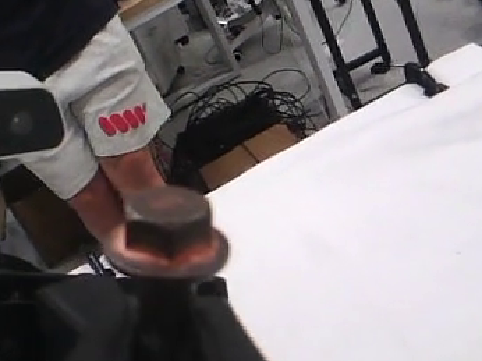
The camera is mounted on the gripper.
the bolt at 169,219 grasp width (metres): 0.012
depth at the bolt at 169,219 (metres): 0.099
